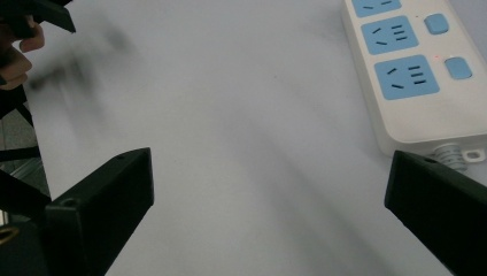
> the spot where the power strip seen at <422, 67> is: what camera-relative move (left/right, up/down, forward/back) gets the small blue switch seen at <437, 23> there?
left: 0.018 m, down: 0.035 m, back: 0.010 m
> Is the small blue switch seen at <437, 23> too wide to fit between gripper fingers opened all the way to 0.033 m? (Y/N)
N
